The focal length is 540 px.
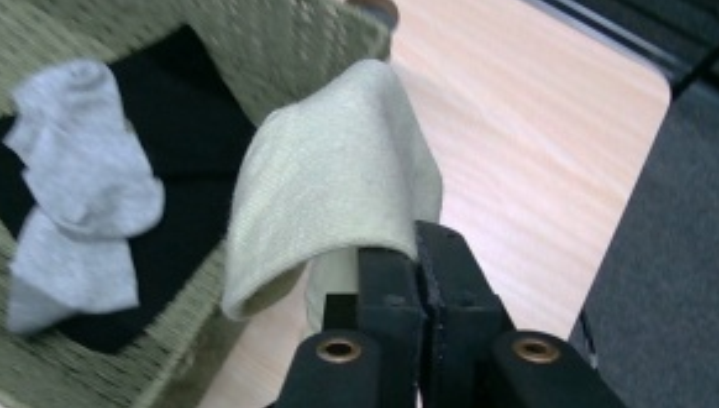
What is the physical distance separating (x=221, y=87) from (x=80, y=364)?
0.21m

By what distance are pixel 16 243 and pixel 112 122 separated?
105mm

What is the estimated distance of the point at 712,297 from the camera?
1.05 m

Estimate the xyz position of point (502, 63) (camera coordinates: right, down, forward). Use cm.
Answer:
(11.6, -11.3, 44.0)

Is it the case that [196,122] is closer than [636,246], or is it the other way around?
[196,122]

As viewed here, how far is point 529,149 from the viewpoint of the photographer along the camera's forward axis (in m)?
0.42

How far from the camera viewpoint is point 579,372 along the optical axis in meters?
0.07

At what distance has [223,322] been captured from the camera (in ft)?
0.92

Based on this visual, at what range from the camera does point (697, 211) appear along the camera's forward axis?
111.1 centimetres

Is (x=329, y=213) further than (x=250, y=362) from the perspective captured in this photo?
No

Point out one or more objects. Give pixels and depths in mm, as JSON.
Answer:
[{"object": "black garment", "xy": [193, 122], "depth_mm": 390}, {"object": "cream sock", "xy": [329, 179], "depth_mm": 112}, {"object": "basket", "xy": [317, 21], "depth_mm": 321}]

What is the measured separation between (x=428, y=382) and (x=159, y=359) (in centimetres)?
30.8

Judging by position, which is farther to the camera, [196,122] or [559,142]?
[559,142]

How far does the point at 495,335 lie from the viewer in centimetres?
7.7

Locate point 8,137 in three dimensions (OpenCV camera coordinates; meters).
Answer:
(-0.240, -0.045, 0.367)

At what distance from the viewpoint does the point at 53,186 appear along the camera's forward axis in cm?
33.8

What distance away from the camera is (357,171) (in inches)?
4.42

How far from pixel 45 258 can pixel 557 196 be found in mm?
357
